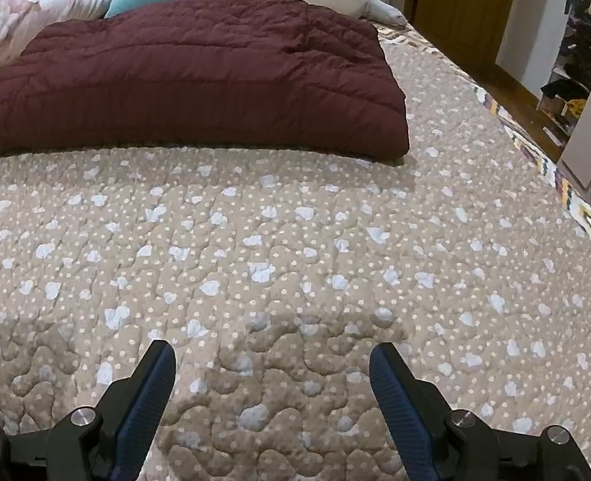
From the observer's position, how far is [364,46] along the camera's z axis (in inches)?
15.77

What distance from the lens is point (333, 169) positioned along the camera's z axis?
0.32 metres

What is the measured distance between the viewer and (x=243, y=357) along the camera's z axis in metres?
0.19

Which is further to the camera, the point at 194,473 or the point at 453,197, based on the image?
the point at 453,197

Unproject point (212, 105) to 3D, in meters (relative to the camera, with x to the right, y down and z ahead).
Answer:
(-0.071, -0.120, 0.289)

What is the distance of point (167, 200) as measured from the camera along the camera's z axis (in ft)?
0.89

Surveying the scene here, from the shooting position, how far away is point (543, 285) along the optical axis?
24.5 cm

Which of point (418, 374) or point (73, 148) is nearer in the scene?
point (418, 374)

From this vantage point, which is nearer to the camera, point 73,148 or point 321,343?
point 321,343

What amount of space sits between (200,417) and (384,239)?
0.595 feet

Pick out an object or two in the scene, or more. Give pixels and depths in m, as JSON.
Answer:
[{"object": "folded maroon quilted jacket", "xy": [192, 88], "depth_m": 0.280}, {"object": "spotted brown bedspread", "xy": [278, 249], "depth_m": 0.245}]

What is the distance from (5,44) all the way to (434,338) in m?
0.99

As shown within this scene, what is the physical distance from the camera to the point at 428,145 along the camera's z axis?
0.37 meters

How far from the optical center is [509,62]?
2381 mm

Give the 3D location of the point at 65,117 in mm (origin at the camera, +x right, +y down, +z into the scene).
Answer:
(-227, -125, 281)

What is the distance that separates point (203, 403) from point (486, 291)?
0.21 metres

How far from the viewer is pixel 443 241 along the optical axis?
10.57 inches

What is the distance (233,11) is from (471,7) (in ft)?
9.54
